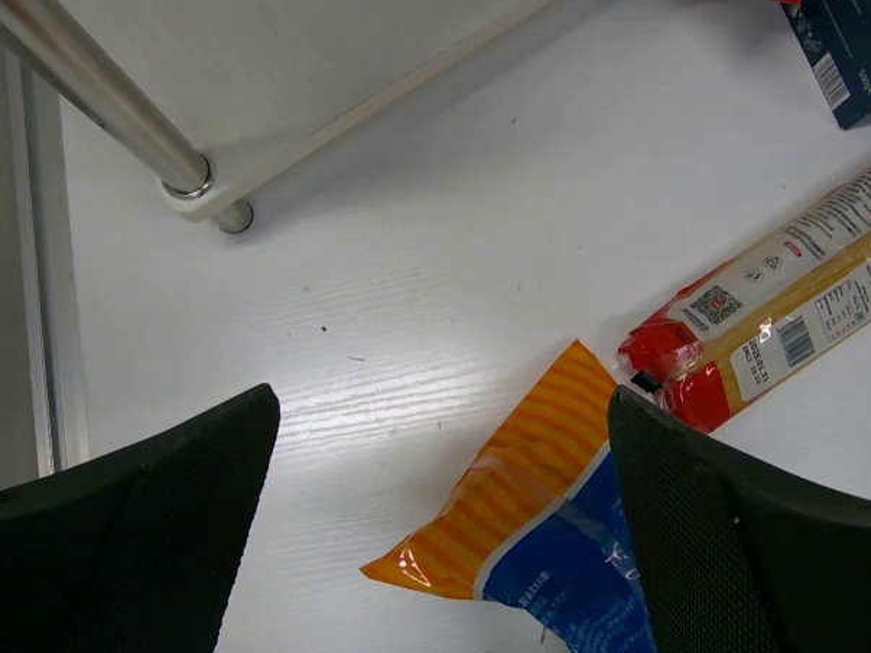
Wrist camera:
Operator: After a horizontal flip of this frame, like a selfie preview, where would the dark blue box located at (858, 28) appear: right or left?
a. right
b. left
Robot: b. left
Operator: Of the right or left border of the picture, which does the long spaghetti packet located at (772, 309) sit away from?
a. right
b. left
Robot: b. left
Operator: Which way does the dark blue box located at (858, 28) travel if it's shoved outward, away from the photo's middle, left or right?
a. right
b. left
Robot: a. right
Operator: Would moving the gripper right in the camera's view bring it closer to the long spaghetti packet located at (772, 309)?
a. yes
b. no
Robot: a. yes
